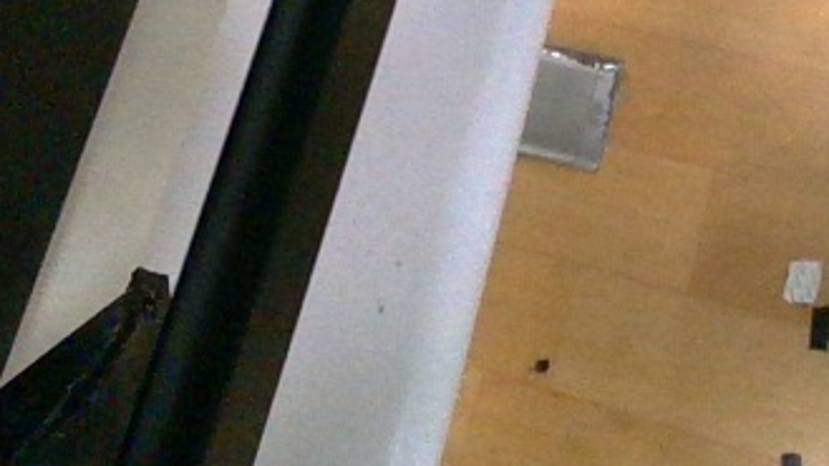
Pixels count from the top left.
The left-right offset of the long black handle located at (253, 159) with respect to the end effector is 29 mm to the left.
